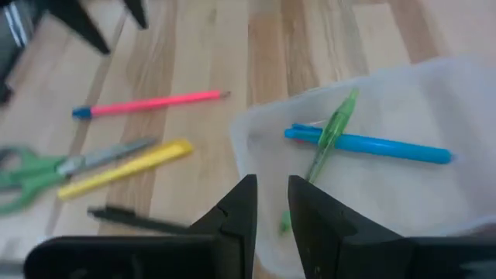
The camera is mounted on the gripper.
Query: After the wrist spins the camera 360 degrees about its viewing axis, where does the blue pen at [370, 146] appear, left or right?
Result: right
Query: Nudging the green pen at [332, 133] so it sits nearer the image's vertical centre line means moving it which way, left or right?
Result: left
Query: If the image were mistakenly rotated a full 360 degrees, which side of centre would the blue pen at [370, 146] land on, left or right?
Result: right
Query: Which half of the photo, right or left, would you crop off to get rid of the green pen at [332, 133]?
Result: right
